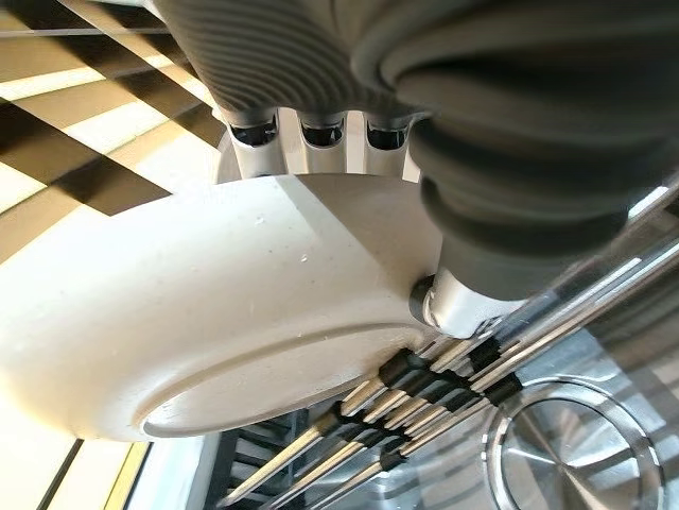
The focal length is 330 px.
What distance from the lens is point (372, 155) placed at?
0.480 feet

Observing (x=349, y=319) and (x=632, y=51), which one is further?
(x=349, y=319)

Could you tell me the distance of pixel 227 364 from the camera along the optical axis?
110 mm

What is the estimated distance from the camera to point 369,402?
0.181m

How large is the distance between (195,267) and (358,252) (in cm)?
4.5

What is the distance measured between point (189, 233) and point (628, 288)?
211 mm

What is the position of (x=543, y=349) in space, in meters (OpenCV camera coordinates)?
(0.107, 0.041, 0.182)

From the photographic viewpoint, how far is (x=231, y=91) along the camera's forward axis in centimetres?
8.5

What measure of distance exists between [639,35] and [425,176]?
3.6cm

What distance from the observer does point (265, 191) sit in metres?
0.090

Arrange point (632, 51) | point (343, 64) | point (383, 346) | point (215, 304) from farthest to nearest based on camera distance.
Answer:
point (383, 346)
point (215, 304)
point (343, 64)
point (632, 51)

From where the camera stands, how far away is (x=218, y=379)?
0.130 metres

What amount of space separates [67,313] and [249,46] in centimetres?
8.0

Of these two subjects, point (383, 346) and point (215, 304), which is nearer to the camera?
point (215, 304)

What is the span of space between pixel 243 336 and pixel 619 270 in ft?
0.622

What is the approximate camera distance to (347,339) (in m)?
0.130

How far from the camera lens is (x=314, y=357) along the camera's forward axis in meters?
0.141

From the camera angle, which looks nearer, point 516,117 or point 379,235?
point 516,117

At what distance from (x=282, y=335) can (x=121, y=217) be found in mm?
54

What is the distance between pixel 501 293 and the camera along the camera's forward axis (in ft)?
0.264

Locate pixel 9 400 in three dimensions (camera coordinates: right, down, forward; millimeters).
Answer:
(-101, 37, 98)

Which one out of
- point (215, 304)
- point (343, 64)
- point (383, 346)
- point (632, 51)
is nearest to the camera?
point (632, 51)

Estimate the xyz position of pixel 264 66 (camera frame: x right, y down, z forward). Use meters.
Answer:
(-0.017, -0.044, 0.071)
